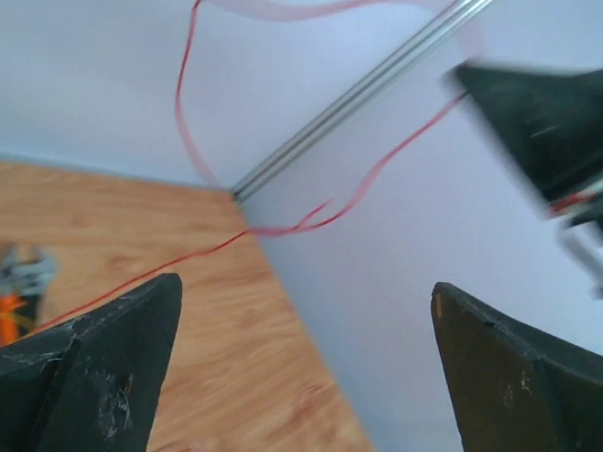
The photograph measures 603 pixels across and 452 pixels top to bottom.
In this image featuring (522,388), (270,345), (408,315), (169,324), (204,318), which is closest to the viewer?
(522,388)

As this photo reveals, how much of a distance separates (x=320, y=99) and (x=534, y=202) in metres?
0.437

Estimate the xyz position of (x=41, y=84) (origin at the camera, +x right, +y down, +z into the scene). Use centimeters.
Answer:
(-29.4, -16.0, 49.7)

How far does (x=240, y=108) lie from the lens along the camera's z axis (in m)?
0.745

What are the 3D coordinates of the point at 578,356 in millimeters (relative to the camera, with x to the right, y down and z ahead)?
(53, 25, 82)

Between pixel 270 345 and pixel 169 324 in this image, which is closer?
pixel 169 324

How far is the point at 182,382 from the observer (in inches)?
21.44

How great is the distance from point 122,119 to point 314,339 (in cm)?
57.4

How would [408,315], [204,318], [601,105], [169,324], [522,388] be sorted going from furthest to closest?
1. [408,315]
2. [204,318]
3. [601,105]
4. [169,324]
5. [522,388]

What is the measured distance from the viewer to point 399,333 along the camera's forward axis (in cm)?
85.7

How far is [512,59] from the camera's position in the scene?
2.562ft

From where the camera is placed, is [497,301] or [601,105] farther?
[497,301]

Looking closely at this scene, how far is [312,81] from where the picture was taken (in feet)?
2.597

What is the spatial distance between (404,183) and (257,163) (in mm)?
319

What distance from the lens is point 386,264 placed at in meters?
0.872

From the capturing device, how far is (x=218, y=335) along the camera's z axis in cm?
65.0

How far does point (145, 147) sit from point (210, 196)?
20.1 centimetres

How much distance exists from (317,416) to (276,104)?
21.45 inches

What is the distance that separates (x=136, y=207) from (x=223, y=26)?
295mm

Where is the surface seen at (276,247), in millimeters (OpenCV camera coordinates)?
(-56, 49, 979)

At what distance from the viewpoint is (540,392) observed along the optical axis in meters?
0.078

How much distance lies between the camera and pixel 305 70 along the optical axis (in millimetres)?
748

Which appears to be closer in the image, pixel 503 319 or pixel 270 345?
pixel 503 319
